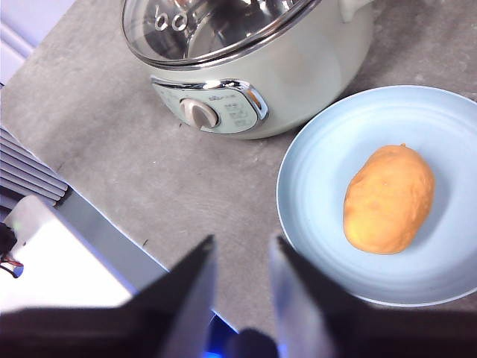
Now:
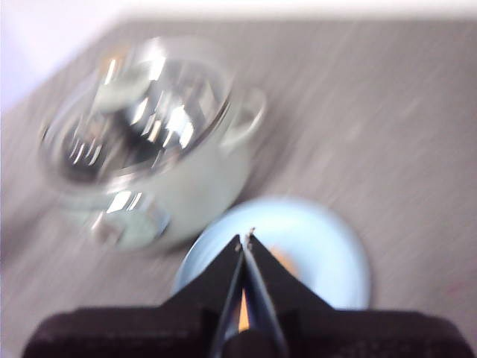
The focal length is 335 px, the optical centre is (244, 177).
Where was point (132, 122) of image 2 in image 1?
out of view
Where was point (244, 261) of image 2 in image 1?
on the gripper
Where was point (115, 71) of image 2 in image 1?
out of view
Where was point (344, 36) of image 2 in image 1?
out of view
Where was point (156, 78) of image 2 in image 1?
out of view
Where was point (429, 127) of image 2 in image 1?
out of view
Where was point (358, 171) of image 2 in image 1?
out of view
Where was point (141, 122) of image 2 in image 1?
out of view
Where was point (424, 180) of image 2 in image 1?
out of view
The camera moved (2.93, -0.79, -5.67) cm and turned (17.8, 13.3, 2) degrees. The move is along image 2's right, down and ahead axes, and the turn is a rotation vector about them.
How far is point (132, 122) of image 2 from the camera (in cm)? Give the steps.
Same point in image 1: out of view, so can't triangulate
Depth ~ 48.3 cm
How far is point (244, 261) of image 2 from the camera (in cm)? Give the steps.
Same point in image 1: it moves with the camera, so can't triangulate
Depth ~ 11.2 cm
